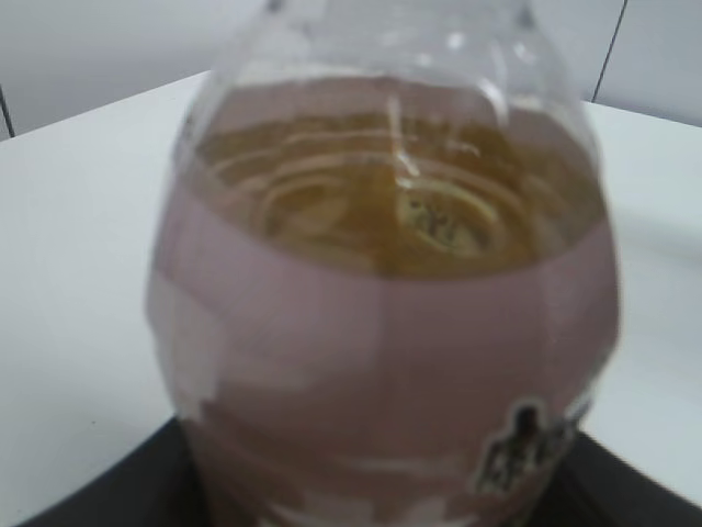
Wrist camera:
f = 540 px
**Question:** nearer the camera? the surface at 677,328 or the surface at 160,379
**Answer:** the surface at 160,379

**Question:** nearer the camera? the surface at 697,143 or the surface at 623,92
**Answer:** the surface at 697,143

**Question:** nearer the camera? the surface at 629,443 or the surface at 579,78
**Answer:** the surface at 629,443

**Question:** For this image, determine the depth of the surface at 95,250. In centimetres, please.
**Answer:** approx. 29cm

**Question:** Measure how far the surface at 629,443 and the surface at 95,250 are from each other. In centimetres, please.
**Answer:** approx. 27cm

